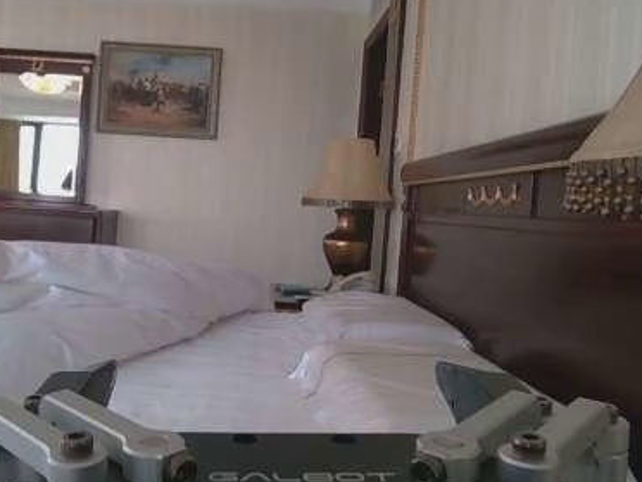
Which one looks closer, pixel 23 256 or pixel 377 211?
pixel 23 256

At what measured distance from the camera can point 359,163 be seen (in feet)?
10.04

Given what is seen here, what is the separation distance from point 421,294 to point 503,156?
2.796 ft

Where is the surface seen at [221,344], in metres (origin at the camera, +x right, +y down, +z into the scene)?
(-0.285, 0.294, 1.916)

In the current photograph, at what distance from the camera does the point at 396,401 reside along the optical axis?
1.10 metres

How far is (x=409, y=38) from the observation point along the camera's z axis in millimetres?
3079

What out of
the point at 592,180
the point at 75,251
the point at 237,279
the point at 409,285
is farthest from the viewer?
the point at 409,285

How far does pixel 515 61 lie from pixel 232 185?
2.76m

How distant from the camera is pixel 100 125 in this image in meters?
4.23

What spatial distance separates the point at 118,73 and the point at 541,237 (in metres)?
3.42

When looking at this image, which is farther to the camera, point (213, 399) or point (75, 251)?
point (75, 251)

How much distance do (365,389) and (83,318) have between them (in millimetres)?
655

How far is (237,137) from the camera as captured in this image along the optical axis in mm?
4337

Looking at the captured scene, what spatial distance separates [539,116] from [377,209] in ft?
5.70

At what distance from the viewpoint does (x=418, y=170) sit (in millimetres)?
2482

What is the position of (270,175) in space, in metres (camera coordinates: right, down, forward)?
(-0.336, -0.427, 4.372)

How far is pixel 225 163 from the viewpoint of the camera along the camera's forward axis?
4.34 meters

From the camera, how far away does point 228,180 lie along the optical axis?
14.259ft

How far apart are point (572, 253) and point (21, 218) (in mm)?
3284

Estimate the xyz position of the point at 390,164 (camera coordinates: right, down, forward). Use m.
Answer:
(0.327, -0.366, 3.290)

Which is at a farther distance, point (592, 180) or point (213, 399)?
point (213, 399)

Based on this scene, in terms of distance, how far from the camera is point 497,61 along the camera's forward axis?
75.99 inches

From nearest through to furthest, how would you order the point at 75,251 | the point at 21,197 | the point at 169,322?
the point at 75,251 < the point at 169,322 < the point at 21,197
